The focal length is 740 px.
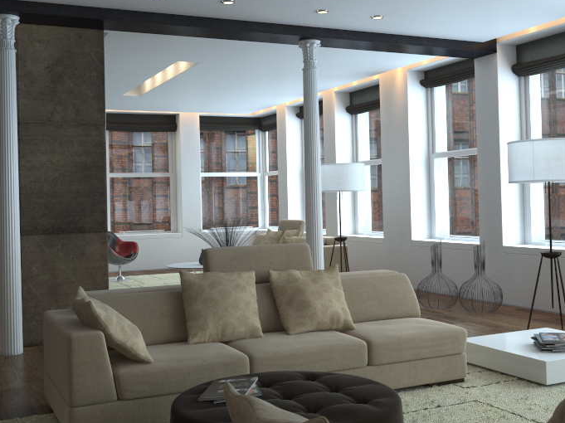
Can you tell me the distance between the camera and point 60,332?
4.02m

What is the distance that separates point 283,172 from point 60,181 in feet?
23.8

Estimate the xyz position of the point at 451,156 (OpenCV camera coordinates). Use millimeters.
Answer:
(2240, -731, 9695)

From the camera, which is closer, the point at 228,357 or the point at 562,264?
the point at 228,357

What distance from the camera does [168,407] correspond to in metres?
4.03

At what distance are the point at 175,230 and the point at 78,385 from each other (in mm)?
10801

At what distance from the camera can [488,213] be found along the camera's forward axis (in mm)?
8606

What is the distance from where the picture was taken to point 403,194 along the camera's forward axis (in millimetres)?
10157

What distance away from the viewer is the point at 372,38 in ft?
25.1

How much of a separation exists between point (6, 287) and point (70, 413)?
278cm

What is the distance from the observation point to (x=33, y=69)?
6640 millimetres

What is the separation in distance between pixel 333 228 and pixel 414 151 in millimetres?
2435

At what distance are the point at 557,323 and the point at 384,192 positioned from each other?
3891 mm

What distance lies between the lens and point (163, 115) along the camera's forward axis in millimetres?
14363

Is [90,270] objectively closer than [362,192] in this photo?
Yes

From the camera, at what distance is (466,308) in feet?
25.8

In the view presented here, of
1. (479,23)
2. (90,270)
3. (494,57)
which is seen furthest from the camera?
(494,57)

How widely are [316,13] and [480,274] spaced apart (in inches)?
131

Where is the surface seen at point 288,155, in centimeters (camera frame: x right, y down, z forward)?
(11, -103, 1354)

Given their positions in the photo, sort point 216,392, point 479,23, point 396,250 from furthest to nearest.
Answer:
point 396,250
point 479,23
point 216,392

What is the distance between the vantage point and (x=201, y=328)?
14.8 feet

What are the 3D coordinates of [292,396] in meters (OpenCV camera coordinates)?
(0.05, 0.85, 3.43)
